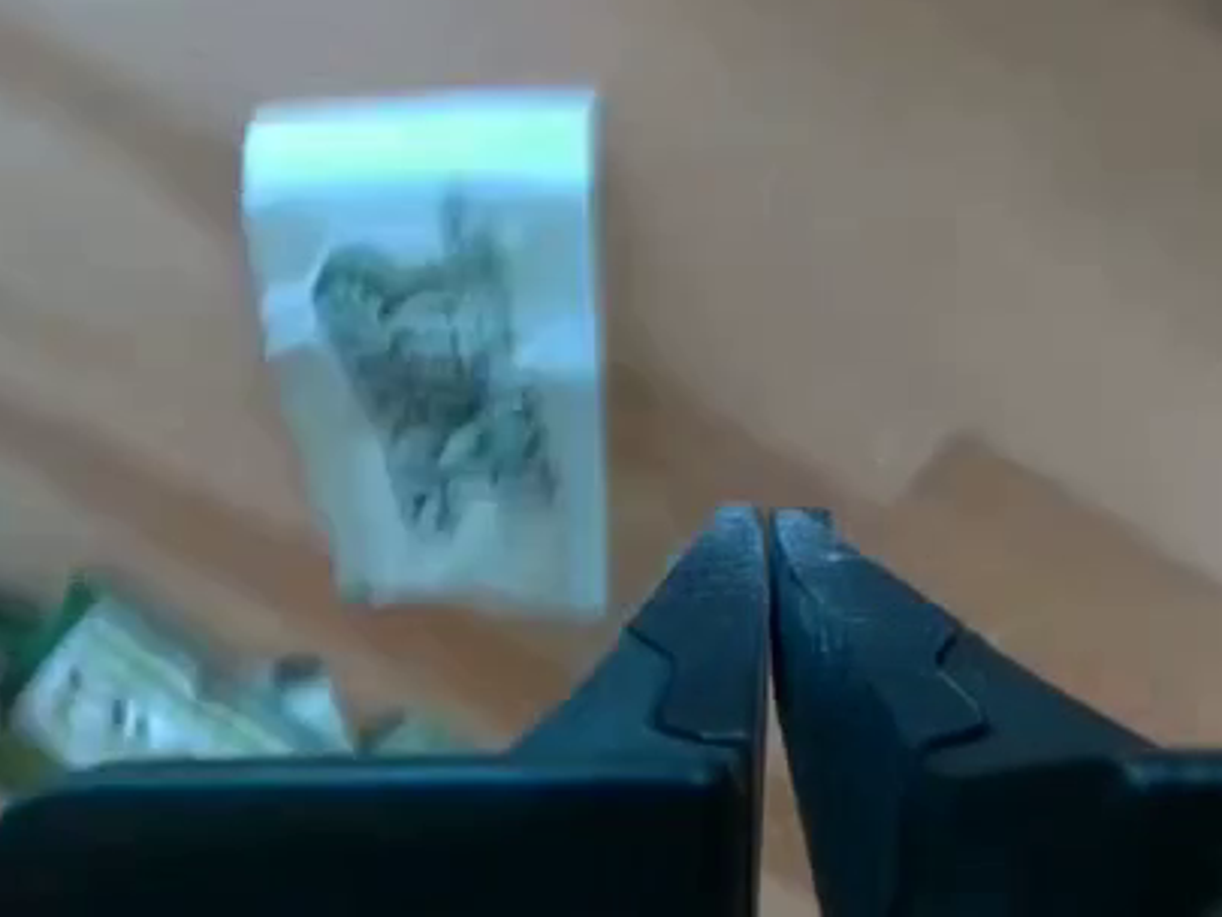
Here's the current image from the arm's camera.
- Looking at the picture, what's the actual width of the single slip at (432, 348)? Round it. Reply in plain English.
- The single slip at (432, 348) is approximately 4cm in width.
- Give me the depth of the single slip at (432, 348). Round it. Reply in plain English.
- The camera sees the single slip at (432, 348) at a depth of 10cm.
